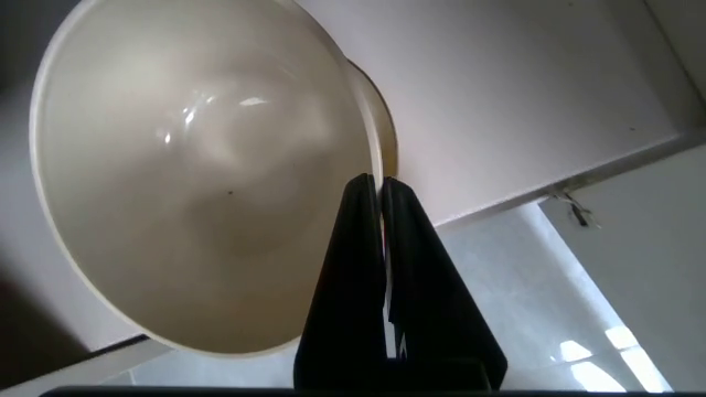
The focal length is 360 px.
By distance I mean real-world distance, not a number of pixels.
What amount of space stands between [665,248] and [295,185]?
9.76 inches

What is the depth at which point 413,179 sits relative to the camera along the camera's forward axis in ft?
0.680

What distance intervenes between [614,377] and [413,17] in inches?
22.78

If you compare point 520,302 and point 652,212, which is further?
point 520,302

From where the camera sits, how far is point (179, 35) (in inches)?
6.10

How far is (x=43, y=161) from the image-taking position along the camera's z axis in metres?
0.147

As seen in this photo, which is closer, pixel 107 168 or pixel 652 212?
pixel 107 168

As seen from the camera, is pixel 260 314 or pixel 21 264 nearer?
pixel 260 314

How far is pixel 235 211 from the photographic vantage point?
0.629ft

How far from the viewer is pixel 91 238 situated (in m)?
0.160

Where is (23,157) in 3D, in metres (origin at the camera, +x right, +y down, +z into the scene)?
(-0.262, -0.032, 0.283)

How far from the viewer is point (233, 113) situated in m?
0.184

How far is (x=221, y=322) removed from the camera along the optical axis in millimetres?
163

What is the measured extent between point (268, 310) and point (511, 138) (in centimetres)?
15.2

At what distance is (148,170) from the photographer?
0.178 meters

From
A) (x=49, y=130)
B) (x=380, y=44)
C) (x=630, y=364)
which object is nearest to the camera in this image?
(x=49, y=130)

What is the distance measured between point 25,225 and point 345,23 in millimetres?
289

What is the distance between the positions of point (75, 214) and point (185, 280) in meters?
0.055

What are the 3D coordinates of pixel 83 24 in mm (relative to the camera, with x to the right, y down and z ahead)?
(-101, -64, 133)

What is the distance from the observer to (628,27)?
0.182m

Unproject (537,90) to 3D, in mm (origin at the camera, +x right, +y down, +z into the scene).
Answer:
(99, -57, 192)

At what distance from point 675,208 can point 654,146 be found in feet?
0.196

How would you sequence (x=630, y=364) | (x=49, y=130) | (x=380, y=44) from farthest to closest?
1. (x=630, y=364)
2. (x=380, y=44)
3. (x=49, y=130)
